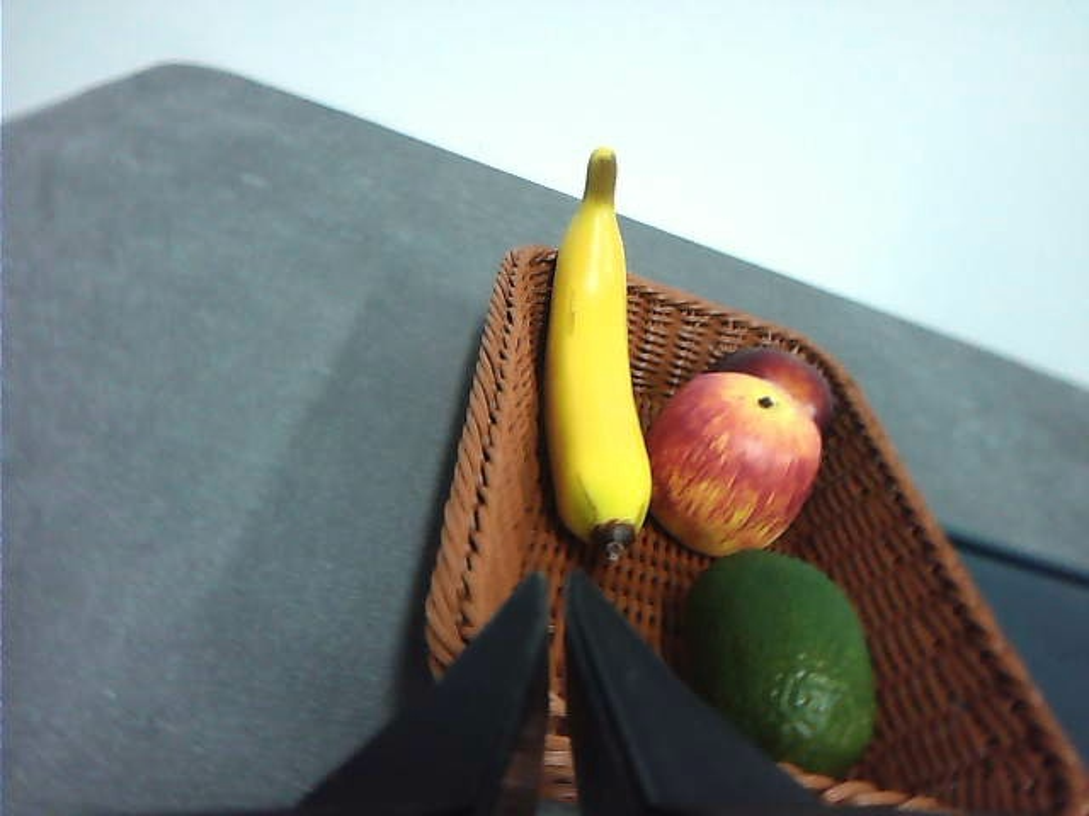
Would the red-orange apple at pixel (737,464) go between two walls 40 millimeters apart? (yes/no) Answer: no
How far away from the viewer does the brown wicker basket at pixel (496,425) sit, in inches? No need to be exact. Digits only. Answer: 10
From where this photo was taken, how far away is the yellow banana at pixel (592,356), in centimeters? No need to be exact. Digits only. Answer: 34
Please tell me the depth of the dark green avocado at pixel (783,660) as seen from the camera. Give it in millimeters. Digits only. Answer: 225
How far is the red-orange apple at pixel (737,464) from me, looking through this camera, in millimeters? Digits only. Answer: 297
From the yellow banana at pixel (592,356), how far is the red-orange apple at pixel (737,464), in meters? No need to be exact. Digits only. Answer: 0.08
